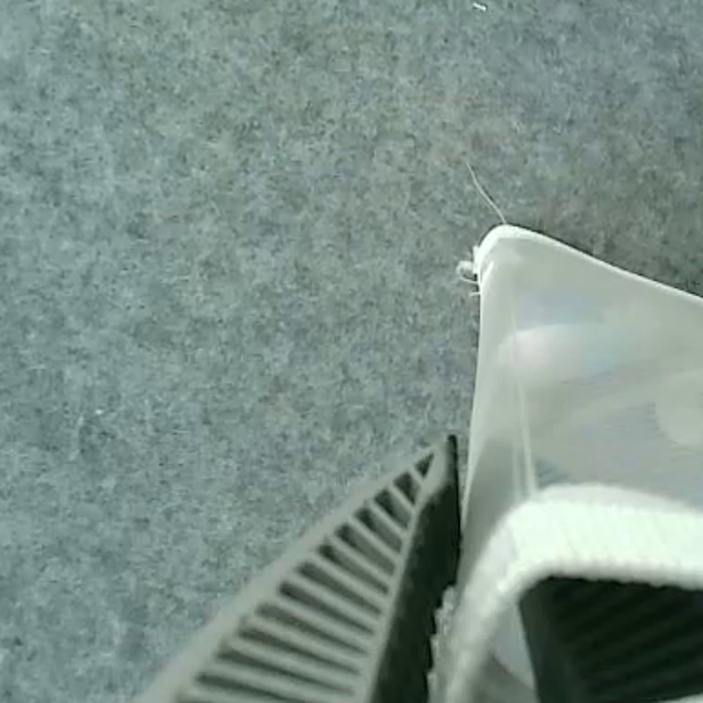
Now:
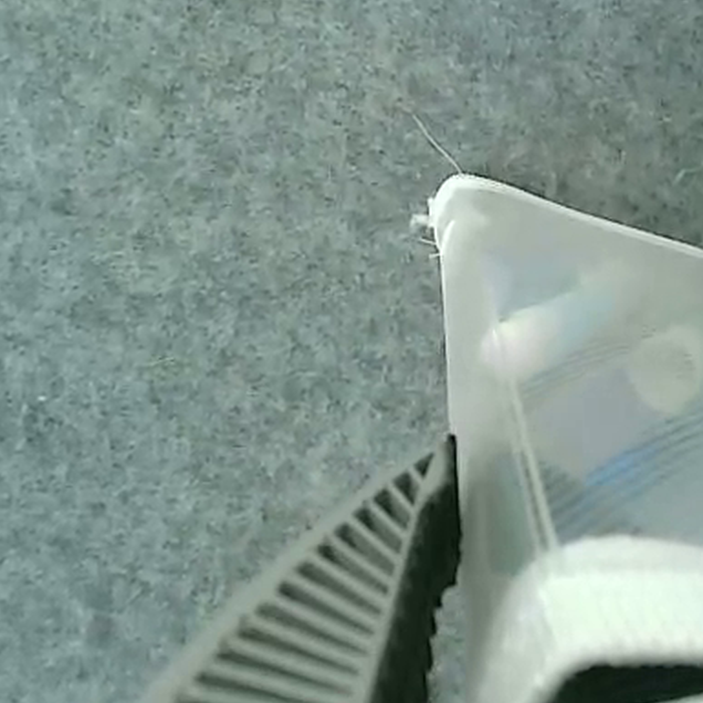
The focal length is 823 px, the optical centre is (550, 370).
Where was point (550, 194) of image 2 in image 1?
[597, 252]
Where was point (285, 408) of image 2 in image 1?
[331, 437]
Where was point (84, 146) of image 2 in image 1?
[163, 175]
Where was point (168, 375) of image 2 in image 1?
[222, 398]
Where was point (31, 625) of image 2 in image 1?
[66, 634]
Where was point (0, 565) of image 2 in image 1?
[41, 572]
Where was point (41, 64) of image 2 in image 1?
[128, 94]
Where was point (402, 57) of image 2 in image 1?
[469, 114]
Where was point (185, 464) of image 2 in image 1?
[230, 486]
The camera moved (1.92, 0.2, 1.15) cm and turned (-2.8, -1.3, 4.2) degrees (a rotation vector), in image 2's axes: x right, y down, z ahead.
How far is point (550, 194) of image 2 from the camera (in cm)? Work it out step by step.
Same point in image 1: (597, 252)
Lens distortion: small
Without the rotation = (597, 252) rotated by (2.8, 1.3, -4.2) degrees = (606, 207)
Disparity in x = 606 - 550 = 56 px
Pixels from centre = 606 - 550 = 56 px
Depth = (focal length * move right - pixels from centre * move ahead) / disparity = (823 * 1.92 - 56 * 1.15) / 56 = (1580.16 - 64.4) / 56 = 1515.76 / 56 = 27.1 cm
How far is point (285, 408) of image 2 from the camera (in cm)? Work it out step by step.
Same point in image 1: (331, 437)
Lens distortion: small
Without the rotation = (331, 437) rotated by (2.8, 1.3, -4.2) degrees = (356, 411)
Disparity in x = 356 - 285 = 71 px
Pixels from centre = 356 - 550 = -194 px
Depth = (focal length * move right - pixels from centre * move ahead) / disparity = (823 * 1.92 - (-194) * 1.15) / 71 = (1580.16 - (-223.1)) / 71 = 1803.26 / 71 = 25.4 cm
